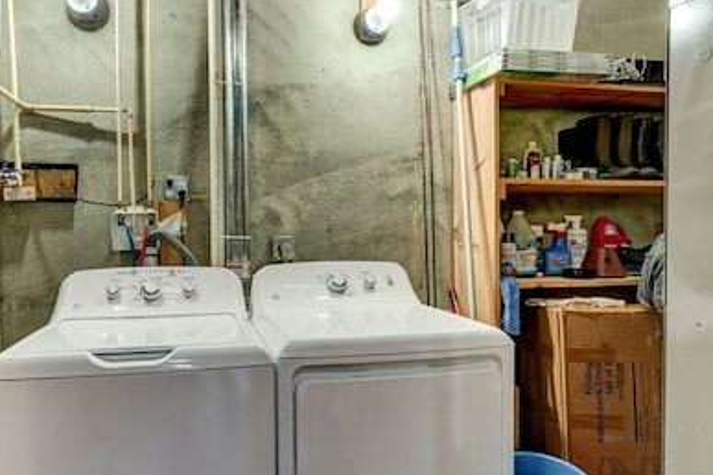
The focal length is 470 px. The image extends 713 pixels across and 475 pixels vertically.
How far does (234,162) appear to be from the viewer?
6.57 ft

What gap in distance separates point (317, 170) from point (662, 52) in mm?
1913

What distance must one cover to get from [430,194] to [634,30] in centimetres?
139

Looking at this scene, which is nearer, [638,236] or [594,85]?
[594,85]

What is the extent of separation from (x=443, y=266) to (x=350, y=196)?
579 mm

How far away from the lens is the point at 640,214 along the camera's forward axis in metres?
2.80

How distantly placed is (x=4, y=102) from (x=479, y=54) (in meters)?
2.13

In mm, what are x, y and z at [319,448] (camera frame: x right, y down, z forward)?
(-112, 573, 1287)

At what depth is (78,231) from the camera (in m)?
1.93

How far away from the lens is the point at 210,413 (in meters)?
1.18

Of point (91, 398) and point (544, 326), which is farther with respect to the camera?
point (544, 326)

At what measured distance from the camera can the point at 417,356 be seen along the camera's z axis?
4.57 feet

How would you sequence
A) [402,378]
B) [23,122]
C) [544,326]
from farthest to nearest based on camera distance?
[544,326], [23,122], [402,378]

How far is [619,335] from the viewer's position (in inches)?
88.7

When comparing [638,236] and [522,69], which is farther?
[638,236]

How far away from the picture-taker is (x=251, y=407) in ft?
4.01

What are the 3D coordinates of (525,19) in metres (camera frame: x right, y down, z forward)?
(0.68, -0.92, 2.19)

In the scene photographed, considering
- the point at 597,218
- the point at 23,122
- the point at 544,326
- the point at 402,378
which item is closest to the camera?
the point at 402,378

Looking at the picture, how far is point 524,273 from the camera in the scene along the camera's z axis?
92.7 inches

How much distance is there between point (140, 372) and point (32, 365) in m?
0.26

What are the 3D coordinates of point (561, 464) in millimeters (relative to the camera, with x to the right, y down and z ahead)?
(792, 925, 2120)

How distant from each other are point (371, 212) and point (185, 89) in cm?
106

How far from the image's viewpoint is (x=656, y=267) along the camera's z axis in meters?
2.26
